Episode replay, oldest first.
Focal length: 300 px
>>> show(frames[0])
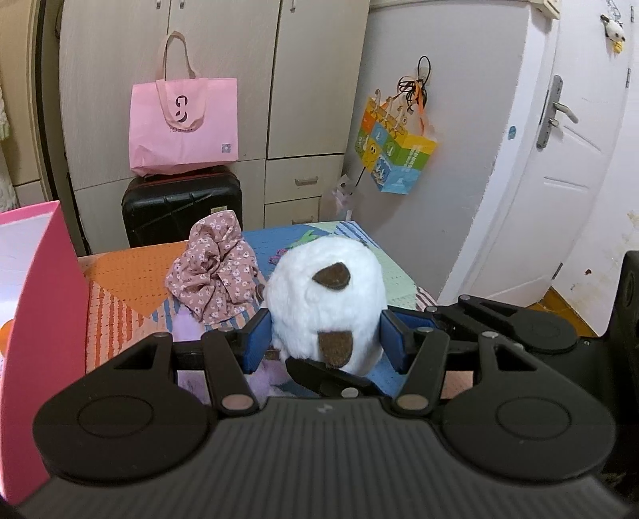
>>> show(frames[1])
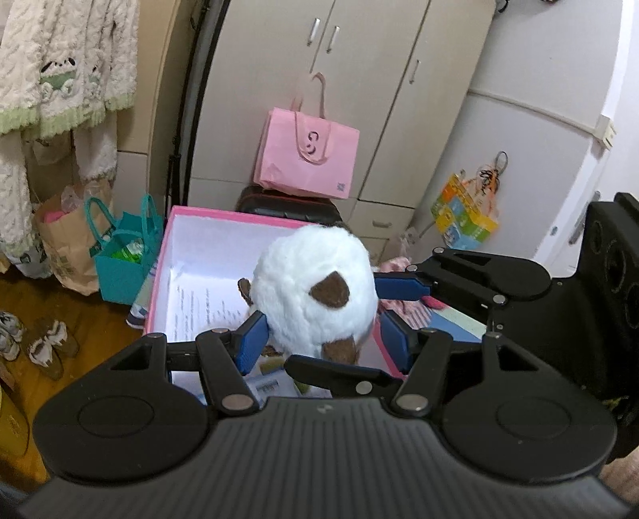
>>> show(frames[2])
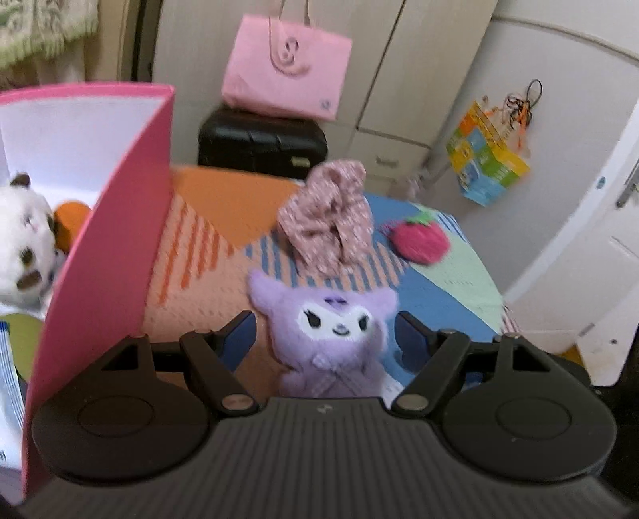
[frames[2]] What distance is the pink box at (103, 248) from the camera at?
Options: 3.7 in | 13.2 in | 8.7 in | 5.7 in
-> 3.7 in
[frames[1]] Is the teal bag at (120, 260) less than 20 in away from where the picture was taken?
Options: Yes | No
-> No
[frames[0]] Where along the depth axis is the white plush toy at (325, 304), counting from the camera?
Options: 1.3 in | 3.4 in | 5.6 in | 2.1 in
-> 5.6 in
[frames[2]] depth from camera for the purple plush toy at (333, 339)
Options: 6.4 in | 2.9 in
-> 6.4 in
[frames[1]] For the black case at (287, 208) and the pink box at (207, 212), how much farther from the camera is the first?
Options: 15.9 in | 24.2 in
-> 24.2 in
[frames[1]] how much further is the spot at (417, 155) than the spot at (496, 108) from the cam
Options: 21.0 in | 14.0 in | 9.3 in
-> 9.3 in
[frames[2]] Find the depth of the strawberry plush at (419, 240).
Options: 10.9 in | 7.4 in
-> 10.9 in
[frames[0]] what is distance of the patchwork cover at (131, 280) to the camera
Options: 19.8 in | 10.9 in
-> 10.9 in
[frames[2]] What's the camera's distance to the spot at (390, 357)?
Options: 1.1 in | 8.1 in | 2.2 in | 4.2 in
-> 8.1 in
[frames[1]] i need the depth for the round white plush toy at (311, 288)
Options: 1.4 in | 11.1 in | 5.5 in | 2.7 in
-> 5.5 in
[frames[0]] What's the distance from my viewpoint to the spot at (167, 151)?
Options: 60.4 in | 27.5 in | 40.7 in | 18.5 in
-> 27.5 in
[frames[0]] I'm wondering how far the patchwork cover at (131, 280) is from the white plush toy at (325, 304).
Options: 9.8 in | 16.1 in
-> 9.8 in
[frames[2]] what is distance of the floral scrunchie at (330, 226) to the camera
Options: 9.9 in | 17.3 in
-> 9.9 in
